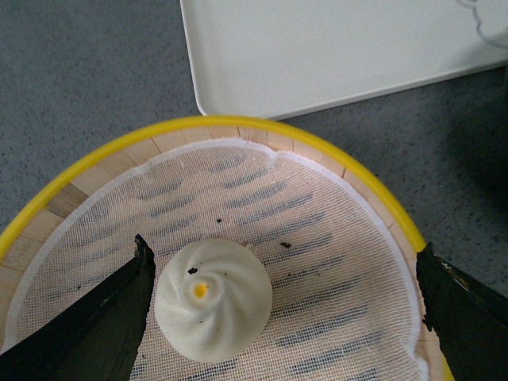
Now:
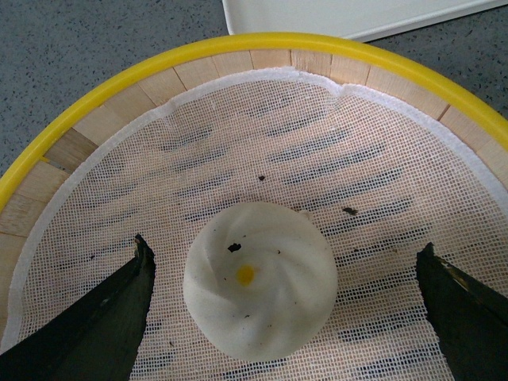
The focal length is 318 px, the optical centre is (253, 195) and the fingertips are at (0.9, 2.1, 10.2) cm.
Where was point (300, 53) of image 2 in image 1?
[245, 129]
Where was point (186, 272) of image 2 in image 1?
[157, 293]
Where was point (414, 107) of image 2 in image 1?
[326, 168]
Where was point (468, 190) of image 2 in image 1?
[366, 227]
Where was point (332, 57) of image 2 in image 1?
[268, 132]
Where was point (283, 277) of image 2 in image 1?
[228, 292]
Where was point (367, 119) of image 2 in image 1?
[298, 175]
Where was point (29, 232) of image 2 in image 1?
[27, 266]
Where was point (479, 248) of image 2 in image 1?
[376, 269]
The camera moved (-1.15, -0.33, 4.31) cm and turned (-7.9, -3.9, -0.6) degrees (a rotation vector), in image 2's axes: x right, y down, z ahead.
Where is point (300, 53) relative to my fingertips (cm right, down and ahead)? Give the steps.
Same point in image 1: (245, 129)
Lens distortion: small
Corrected for the turn = (245, 129) rotated by (7.9, 3.9, 0.6) degrees = (268, 82)
Disparity in x = 268 − 300 = -32 px
Pixels from centre = 268 − 253 = 15 px
Depth = (focal length × move right − pixels from centre × move ahead) ÷ disparity = (318 × (-1.15) − 15 × 4.31) ÷ (-32) = (-365.7 − 64.65) ÷ (-32) = -430.35 ÷ (-32) = 13.4 cm
Right of the camera = (x − centre x) × depth ÷ focal length = (300 − 253) × 13.4 ÷ 318 = 2.0 cm
Down from the camera = (y − centre y) × depth ÷ focal length = (53 − 195) × 13.4 ÷ 318 = -6.0 cm
Offset = (right, down, depth) − fingertips = (2.0, -6.0, 13.4) − (0.9, 2.1, 10.2) = (1.1, -8.1, 3.2) cm
Between the fingers? no
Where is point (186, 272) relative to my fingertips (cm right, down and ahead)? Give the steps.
Same point in image 1: (157, 293)
Lens distortion: small
Corrected for the turn = (157, 293) rotated by (7.9, 3.9, 0.6) degrees = (182, 245)
Disparity in y = 245 − 272 = -27 px
Pixels from centre = 245 − 195 = 50 px
Depth = (focal length × move down − pixels from centre × move ahead) ÷ disparity = (318 × (-0.33) − 50 × 4.31) ÷ (-27) = (-104.94 − 215.5) ÷ (-27) = -320.44 ÷ (-27) = 11.9 cm
Right of the camera = (x − centre x) × depth ÷ focal length = (186 − 253) × 11.9 ÷ 318 = -2.5 cm
Down from the camera = (y − centre y) × depth ÷ focal length = (272 − 195) × 11.9 ÷ 318 = 2.9 cm
Offset = (right, down, depth) − fingertips = (-2.5, 2.9, 11.9) − (0.9, 2.1, 10.2) = (-3.4, 0.8, 1.7) cm
Between the fingers? maybe
